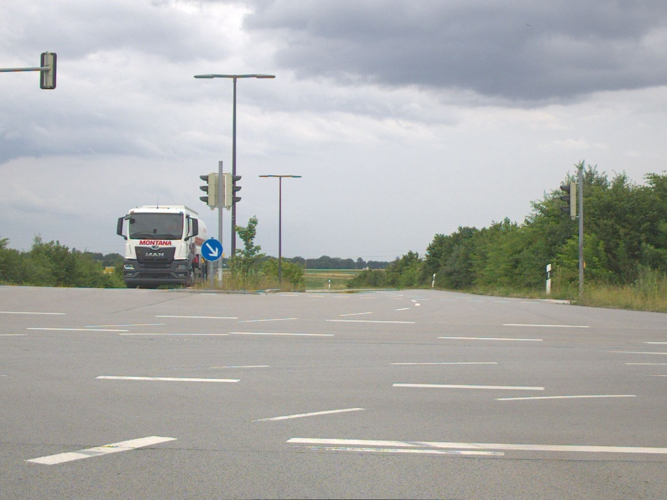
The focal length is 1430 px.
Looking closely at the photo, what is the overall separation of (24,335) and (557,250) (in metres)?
33.7

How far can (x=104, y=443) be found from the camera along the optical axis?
9.98m

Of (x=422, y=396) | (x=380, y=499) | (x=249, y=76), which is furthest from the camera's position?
(x=249, y=76)

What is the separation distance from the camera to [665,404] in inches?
512

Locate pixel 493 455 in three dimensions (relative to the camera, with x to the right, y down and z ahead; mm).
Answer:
(1097, 1402, 9810)

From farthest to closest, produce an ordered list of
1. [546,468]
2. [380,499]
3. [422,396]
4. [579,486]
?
[422,396]
[546,468]
[579,486]
[380,499]

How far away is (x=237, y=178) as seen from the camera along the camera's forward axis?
132ft

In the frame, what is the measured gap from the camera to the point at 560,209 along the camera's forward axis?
53.8m

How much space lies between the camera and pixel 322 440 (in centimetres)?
1042

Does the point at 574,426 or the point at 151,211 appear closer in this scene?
the point at 574,426

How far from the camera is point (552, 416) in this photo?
12.0 metres

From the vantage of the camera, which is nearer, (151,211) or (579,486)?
(579,486)

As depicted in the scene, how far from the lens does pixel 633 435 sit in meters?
11.0

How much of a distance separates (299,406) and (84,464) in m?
3.41

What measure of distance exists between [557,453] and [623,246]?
35.8 m

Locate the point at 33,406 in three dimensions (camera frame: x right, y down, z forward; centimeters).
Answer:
(-252, 130, 1196)

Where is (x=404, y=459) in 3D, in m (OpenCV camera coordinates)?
(0.48, 1.40, 9.62)

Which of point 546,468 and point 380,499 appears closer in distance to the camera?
point 380,499

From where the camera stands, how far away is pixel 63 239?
76.2 metres

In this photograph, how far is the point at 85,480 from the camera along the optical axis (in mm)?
8572

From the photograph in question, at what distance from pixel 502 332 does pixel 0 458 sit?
537 inches

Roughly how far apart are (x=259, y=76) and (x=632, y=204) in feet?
40.7

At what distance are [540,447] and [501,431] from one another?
2.74ft
